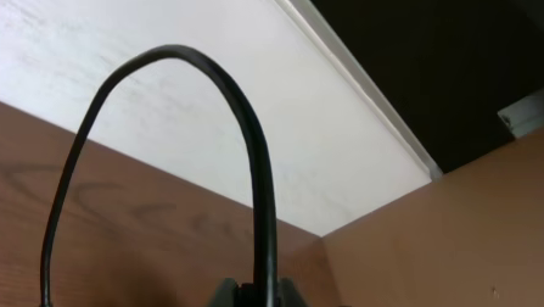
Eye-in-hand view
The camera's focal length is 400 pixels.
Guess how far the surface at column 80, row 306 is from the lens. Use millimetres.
458mm or so.
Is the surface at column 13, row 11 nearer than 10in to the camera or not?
no
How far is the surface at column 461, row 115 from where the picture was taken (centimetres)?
About 102.9cm.
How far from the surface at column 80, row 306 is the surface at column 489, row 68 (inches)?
The distance is about 40.8in.
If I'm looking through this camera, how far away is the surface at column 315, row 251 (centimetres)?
It's about 110.8cm away.
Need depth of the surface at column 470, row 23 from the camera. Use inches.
That's 42.5in.
